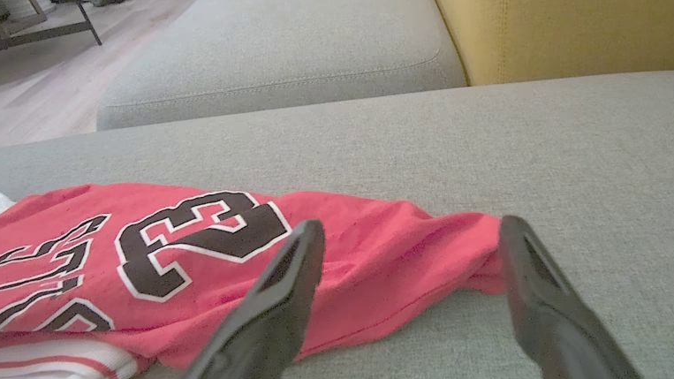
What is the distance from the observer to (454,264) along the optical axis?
0.690 ft

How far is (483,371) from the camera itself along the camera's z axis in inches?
7.65

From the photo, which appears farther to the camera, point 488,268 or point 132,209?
point 132,209

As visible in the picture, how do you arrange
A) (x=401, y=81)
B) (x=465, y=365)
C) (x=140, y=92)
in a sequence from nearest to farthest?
(x=465, y=365), (x=401, y=81), (x=140, y=92)

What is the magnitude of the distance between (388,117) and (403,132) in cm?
3.4

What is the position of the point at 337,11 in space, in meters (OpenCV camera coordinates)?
(0.002, -0.300, 0.744)

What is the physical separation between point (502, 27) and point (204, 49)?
0.453m

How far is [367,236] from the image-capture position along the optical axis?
236mm

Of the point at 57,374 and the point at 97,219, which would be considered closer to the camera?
the point at 57,374

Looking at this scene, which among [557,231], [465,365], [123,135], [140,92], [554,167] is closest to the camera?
[465,365]

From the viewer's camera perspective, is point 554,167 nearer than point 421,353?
No

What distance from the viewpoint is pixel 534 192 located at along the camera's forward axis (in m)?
0.276

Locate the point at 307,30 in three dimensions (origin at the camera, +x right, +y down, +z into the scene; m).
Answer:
(-0.043, -0.249, 0.702)

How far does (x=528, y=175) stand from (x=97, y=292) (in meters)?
0.264

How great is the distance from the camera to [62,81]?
1.907 metres

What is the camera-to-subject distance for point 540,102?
379mm

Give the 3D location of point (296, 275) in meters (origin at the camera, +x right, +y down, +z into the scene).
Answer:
(-0.008, 0.018, 0.092)

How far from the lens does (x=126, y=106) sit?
2.228 feet

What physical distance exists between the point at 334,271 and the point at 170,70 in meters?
0.583

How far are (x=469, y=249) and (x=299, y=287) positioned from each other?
0.469 feet

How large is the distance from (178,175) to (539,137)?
0.293m

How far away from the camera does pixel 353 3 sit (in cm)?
77.1

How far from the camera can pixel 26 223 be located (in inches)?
12.81
